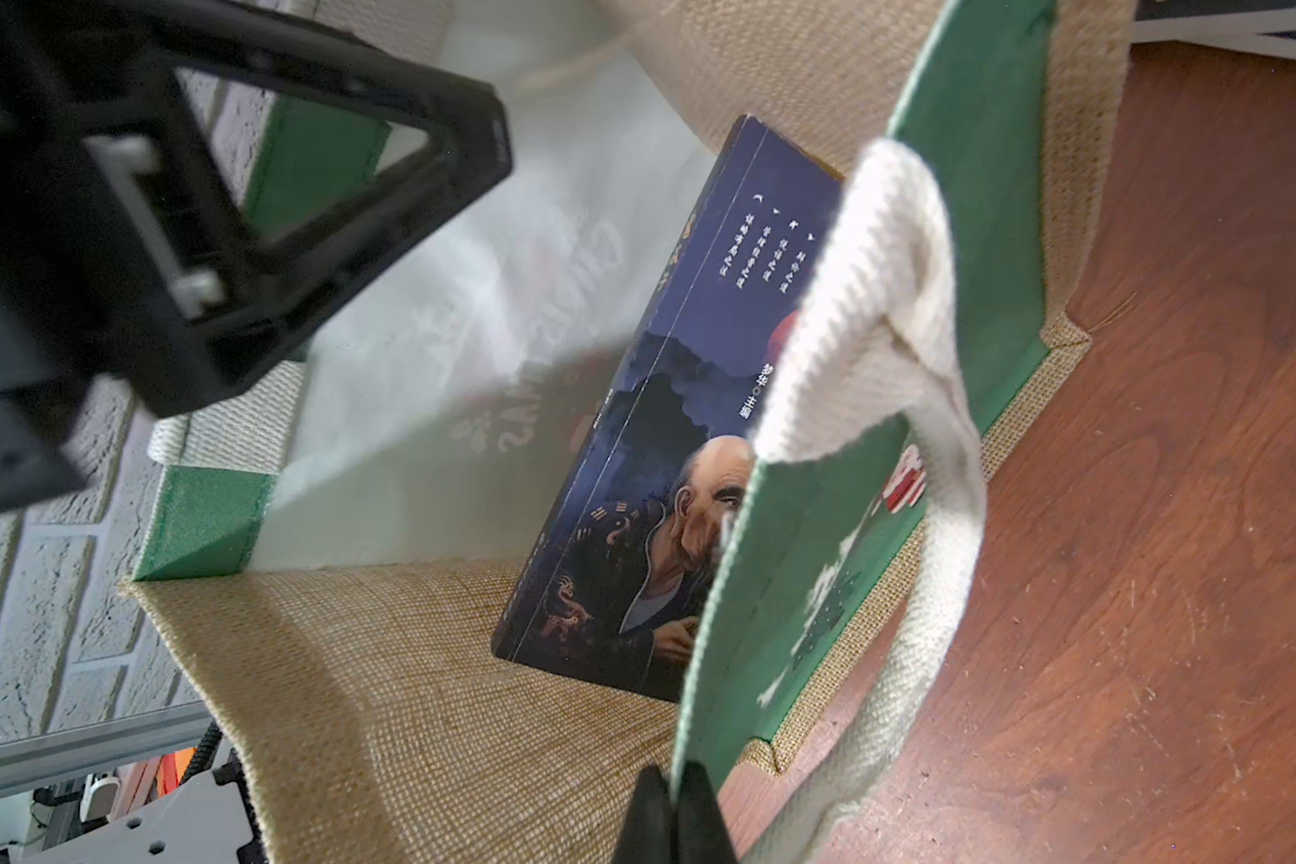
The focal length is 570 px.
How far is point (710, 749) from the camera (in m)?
0.119
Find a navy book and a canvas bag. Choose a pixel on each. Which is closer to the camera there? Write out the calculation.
Navy book: at (611, 592), depth ~ 22.9 cm
Canvas bag: at (443, 770), depth ~ 18.4 cm
Compare the depths: 18.4 < 22.9
Closer to the camera: canvas bag
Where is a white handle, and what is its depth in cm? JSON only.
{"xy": [892, 244], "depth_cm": 6.5}
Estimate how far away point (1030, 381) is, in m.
0.256
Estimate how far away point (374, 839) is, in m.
0.156
